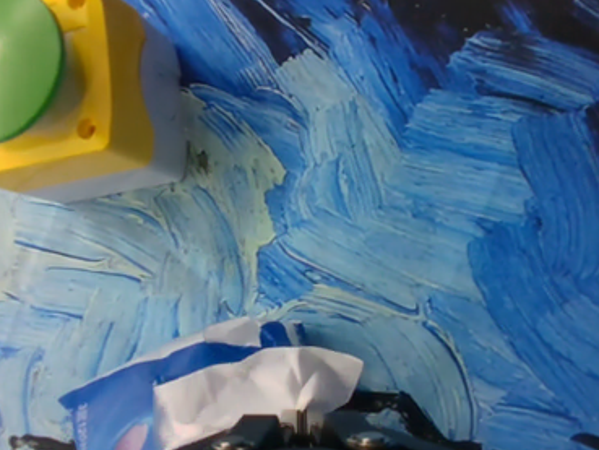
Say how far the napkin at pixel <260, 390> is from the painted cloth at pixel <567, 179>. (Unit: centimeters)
The distance is about 14.1cm.
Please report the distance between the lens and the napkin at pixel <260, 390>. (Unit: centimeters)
I'd say 24.0cm.
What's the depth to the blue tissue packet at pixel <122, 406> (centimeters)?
It's roughly 26.1cm from the lens.
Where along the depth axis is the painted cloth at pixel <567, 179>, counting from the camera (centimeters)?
Roughly 27.9cm from the viewpoint.
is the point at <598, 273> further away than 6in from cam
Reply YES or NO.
YES
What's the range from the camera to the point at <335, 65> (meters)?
The camera is 0.317m from the point at <335, 65>.
